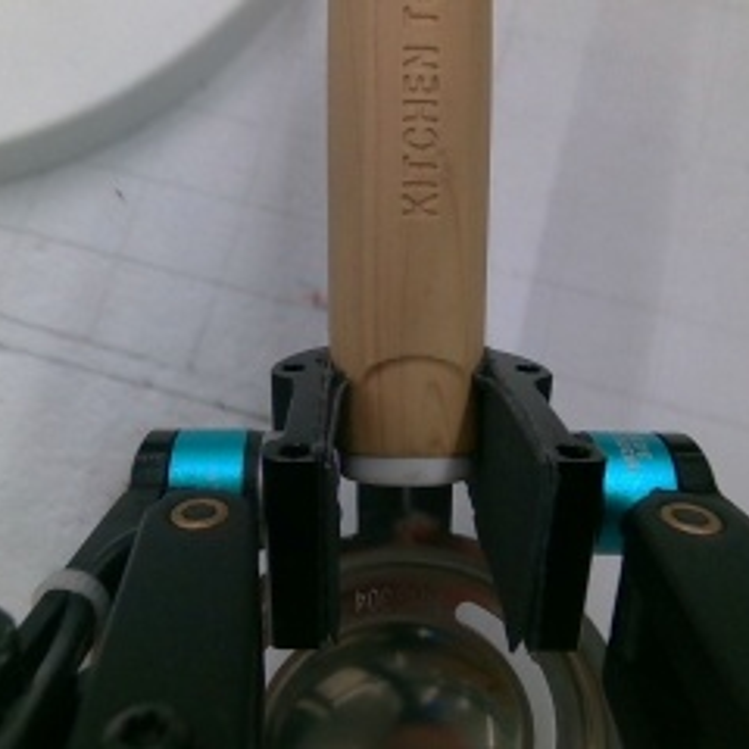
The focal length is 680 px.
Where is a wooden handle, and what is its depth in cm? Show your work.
Position in the image: (410, 45)
Endpoints: (332, 229), (485, 229)
Apparent span = 485 − 332 = 153 px
Physical span ≈ 1.9 cm
Distance from the camera = focal length × physical span ÷ apparent span = 680 × 1.9 ÷ 153 = 8.4 cm
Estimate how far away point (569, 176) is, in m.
0.150
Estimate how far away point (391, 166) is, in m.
0.081
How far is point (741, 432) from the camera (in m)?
0.137
